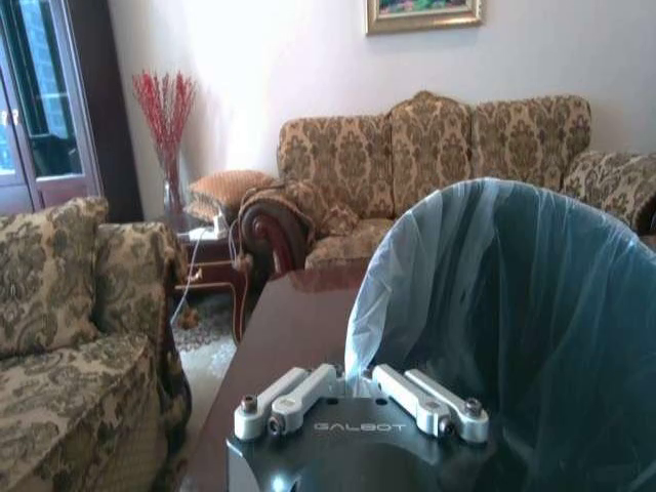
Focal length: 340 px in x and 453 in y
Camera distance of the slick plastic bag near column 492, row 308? 25.5 centimeters
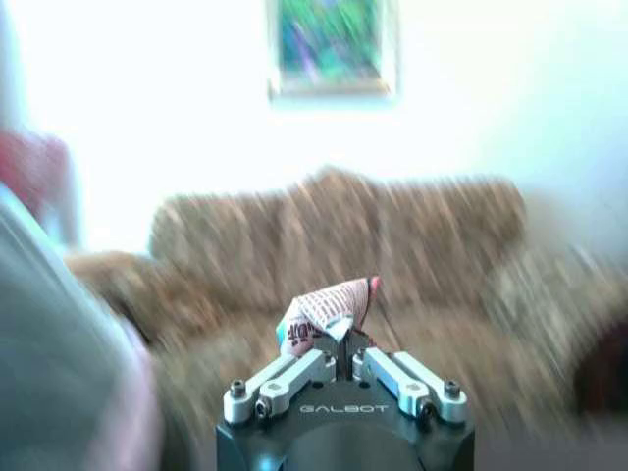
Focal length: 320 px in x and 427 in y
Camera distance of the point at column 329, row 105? 104.1 centimeters
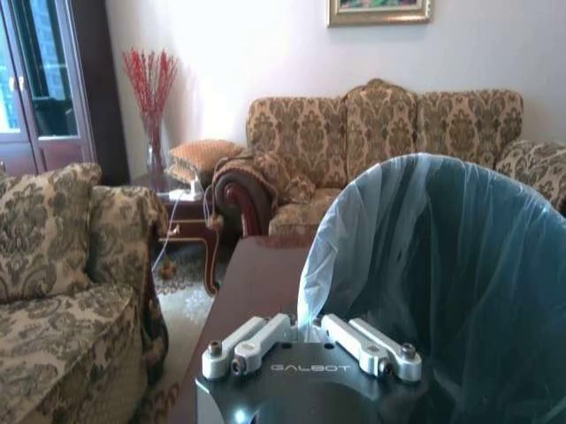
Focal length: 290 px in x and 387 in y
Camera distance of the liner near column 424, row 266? 24.8 centimeters
